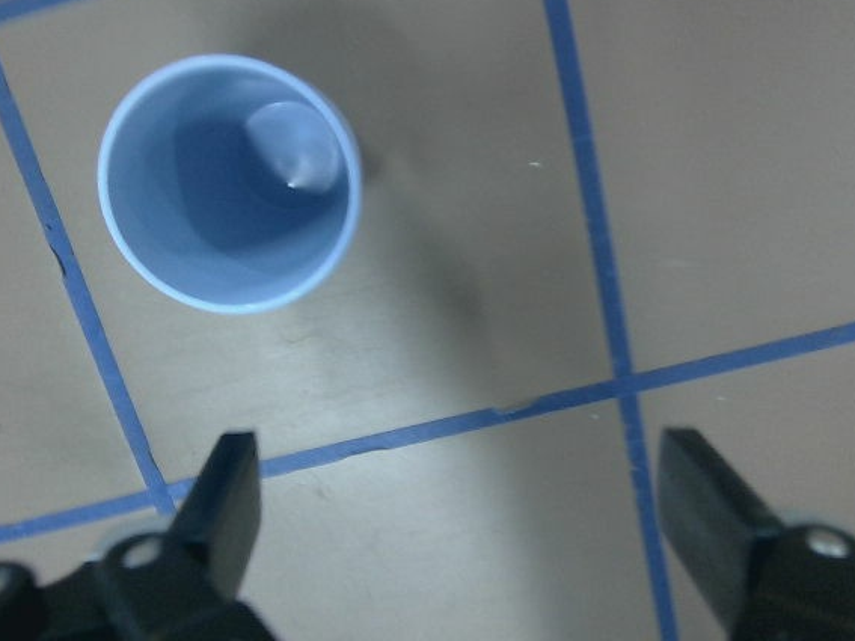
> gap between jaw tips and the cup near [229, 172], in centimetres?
19.3
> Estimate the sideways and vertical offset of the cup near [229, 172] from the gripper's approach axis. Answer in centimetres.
9.3 left, then 5.2 up
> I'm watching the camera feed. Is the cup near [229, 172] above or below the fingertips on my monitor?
above
